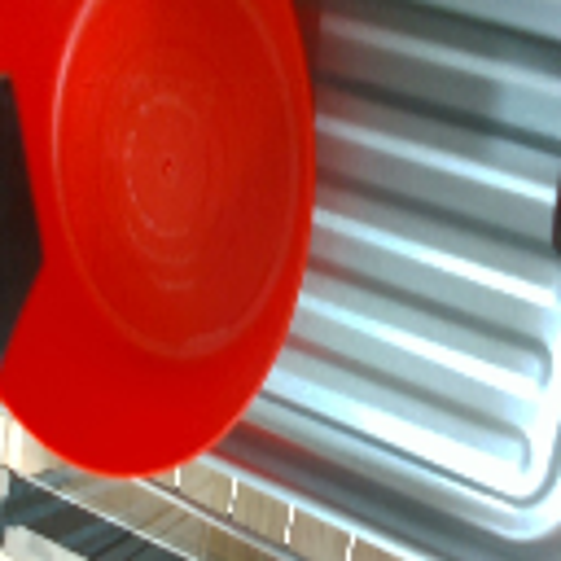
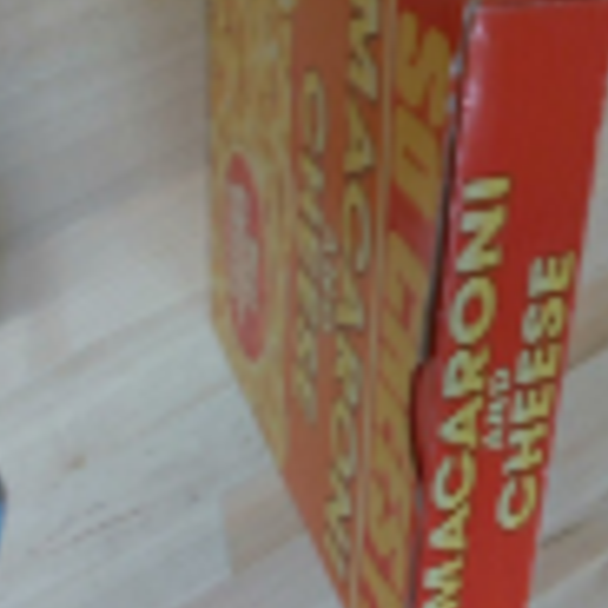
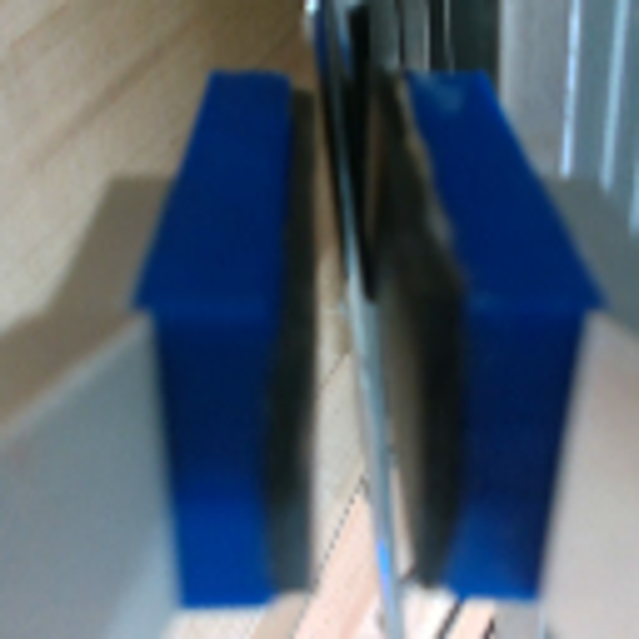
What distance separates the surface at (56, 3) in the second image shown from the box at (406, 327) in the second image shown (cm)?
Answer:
15.2cm
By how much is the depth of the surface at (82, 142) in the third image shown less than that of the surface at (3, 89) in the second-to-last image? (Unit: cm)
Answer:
12.6cm
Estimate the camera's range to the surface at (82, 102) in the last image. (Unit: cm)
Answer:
13.8cm
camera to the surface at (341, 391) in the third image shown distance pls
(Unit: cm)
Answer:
24.9cm
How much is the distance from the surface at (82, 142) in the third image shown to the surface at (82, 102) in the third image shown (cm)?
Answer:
0.7cm
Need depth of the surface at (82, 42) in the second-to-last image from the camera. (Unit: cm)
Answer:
27.3cm
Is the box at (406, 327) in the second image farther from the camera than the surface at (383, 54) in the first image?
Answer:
no
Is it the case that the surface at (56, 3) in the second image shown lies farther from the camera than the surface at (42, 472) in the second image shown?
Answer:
no
